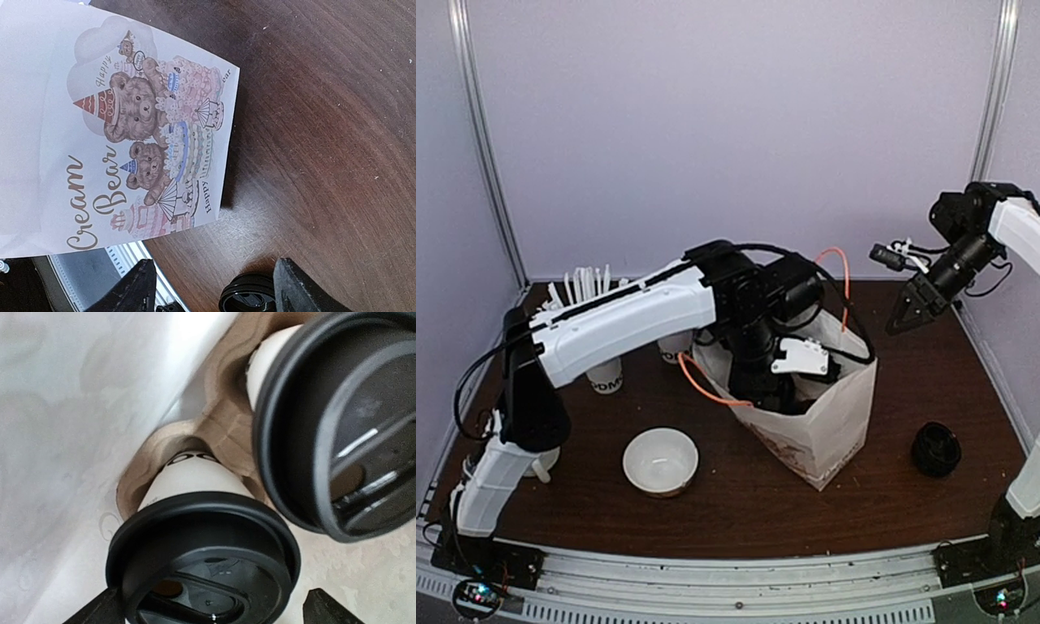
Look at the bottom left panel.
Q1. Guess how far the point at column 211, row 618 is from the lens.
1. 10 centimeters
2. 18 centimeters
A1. 1.

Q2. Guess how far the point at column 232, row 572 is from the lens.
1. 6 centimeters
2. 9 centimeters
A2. 2.

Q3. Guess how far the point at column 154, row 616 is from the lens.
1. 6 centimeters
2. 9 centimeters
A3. 2.

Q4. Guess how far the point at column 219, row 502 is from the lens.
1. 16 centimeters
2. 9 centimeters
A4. 2.

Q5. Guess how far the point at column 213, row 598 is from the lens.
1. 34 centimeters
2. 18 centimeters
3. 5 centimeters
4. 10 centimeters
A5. 4.

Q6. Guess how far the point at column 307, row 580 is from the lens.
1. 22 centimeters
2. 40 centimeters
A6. 1.

